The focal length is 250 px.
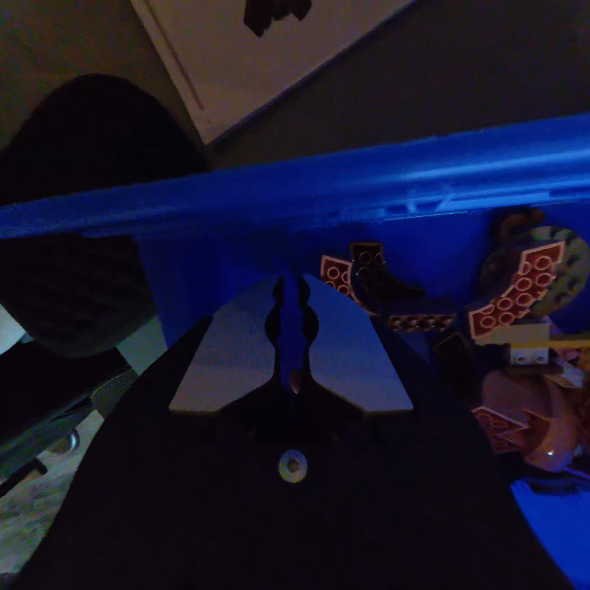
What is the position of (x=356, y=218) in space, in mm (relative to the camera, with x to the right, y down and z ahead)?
(25, -31, 100)

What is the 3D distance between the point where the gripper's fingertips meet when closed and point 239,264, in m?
0.032

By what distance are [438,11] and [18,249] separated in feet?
0.888

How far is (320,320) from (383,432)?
4.2cm

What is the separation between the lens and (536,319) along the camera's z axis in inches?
5.00

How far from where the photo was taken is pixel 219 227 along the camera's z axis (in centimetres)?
8.1

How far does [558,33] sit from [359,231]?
0.387 feet

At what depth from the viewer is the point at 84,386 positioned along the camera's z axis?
37.2 centimetres

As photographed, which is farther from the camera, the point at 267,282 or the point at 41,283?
the point at 41,283

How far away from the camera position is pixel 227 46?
0.129 m

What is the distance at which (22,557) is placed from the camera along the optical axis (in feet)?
5.422

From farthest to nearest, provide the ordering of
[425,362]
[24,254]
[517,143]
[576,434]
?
1. [24,254]
2. [576,434]
3. [425,362]
4. [517,143]

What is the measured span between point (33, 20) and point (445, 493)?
0.275 metres

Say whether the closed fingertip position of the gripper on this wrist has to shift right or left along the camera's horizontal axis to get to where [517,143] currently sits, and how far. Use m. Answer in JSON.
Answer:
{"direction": "right", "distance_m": 0.031}

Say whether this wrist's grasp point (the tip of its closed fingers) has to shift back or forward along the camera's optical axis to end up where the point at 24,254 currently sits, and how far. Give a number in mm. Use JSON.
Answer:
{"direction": "forward", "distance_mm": 19}

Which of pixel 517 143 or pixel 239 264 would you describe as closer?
pixel 517 143

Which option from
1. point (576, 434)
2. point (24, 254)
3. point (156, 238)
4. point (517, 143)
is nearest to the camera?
point (517, 143)

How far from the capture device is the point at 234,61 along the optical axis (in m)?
0.130

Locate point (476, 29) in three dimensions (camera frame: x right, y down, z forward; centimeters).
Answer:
(8.3, -12.1, 11.3)

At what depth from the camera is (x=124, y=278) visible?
6.15 inches

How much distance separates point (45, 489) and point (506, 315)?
7.478 feet

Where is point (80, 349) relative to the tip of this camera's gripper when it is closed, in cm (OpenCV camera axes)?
(-15.4, 5.0, 3.6)

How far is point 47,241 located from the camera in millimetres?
157

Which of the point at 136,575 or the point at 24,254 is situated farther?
the point at 24,254

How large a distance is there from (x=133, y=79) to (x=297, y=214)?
15.6 centimetres

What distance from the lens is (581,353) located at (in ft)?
0.434

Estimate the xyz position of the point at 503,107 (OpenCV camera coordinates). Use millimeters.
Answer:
(101, -90, 120)
